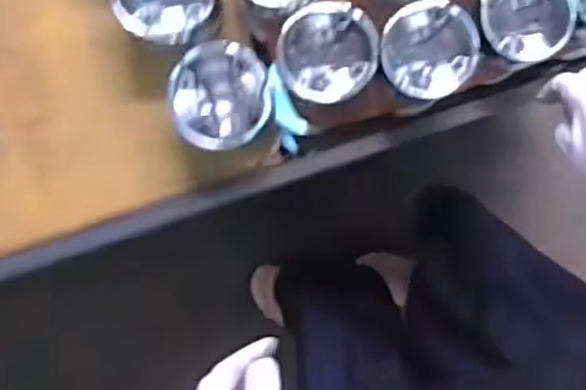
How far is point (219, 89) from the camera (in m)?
0.649
